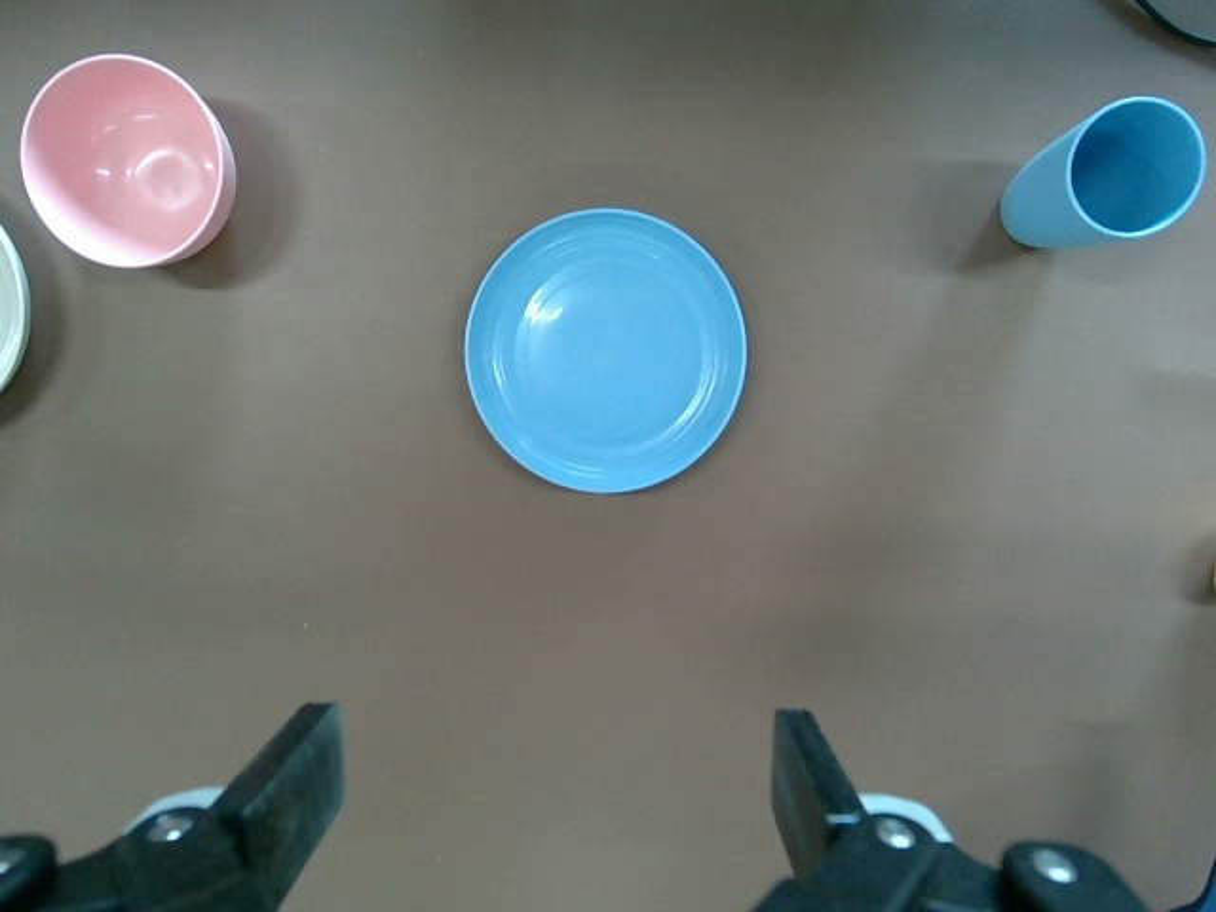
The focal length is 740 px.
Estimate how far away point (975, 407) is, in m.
0.543
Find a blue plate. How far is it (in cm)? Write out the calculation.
Position in the image: (605, 350)
Endpoints: (606, 209), (606, 493)
Size in the image = 493 − 209 = 284 px
Real size ≈ 20.3 cm
Depth = focal length × real size ÷ size in the image = 740 × 20.3 ÷ 284 = 52.9 cm
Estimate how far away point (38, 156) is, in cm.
48.8
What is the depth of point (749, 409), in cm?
54.7
